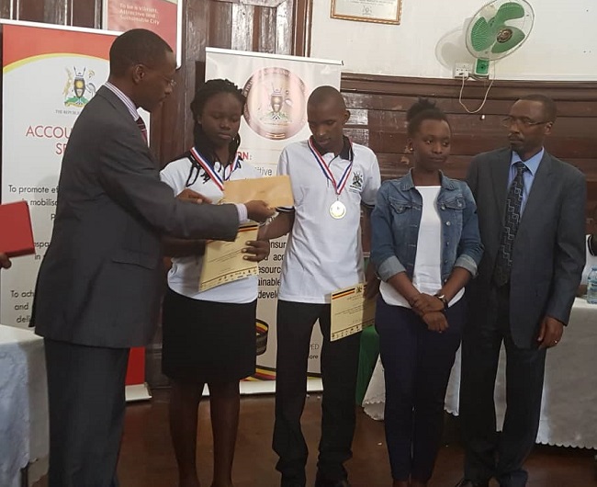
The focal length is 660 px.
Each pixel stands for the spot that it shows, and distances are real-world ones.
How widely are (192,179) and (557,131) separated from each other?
316 cm

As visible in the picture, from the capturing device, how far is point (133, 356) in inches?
145

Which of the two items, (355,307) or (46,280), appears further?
(355,307)

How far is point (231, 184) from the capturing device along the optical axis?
6.34 feet

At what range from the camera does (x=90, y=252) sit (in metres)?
1.67

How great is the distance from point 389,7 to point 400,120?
28.5 inches

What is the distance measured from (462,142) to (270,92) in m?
1.44

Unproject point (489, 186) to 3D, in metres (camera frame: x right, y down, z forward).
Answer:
(0.70, -0.21, 2.39)

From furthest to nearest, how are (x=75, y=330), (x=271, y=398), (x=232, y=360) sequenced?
(x=271, y=398) > (x=232, y=360) > (x=75, y=330)

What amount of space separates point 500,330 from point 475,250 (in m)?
0.33

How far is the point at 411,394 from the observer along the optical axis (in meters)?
2.27

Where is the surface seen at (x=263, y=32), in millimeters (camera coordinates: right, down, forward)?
(-212, -1266, 3955)

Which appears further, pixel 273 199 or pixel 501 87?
pixel 501 87

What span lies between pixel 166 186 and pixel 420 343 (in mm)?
1049

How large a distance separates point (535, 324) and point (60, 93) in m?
2.50

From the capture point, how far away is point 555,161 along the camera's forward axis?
237 cm

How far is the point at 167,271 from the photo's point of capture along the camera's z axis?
7.07ft

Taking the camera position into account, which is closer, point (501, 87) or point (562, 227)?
point (562, 227)

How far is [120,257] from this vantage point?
5.53ft

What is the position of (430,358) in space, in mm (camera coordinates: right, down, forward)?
(447, 391, 2232)

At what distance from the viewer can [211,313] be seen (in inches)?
83.3

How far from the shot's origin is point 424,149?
223 centimetres

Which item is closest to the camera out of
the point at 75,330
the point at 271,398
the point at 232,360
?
the point at 75,330
